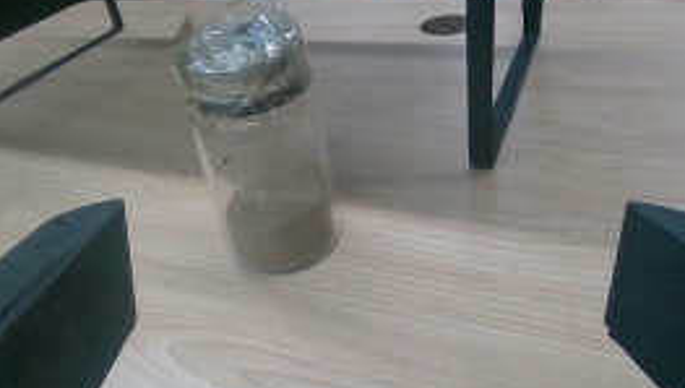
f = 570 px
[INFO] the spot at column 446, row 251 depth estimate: 33 cm
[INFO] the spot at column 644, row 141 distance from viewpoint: 39 cm
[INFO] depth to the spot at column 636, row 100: 43 cm
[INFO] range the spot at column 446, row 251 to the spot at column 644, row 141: 17 cm
